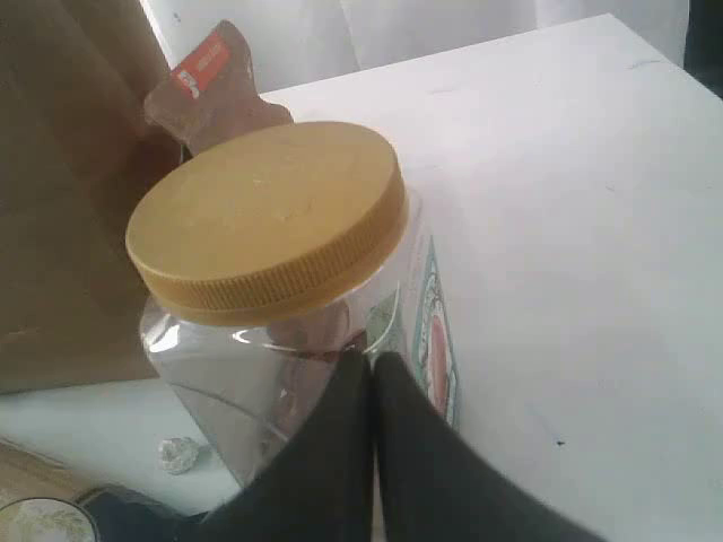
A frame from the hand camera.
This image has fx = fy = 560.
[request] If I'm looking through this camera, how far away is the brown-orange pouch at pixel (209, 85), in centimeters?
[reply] 26.9
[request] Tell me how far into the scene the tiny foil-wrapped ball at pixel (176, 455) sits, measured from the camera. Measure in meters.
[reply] 0.315
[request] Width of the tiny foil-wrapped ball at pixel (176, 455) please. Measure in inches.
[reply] 0.9
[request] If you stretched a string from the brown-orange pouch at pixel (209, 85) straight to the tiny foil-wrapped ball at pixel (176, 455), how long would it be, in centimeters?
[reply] 20.3
